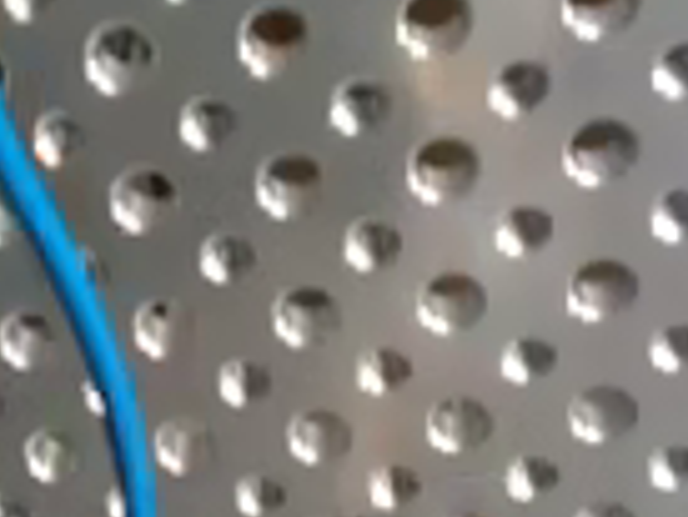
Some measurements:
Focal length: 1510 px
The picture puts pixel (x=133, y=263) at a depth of 0.210 m.
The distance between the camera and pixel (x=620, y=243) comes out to 0.210 m.
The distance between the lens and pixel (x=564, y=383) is 0.219 m.
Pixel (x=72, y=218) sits 0.207 m from the camera.
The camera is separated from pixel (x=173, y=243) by 0.209 m.
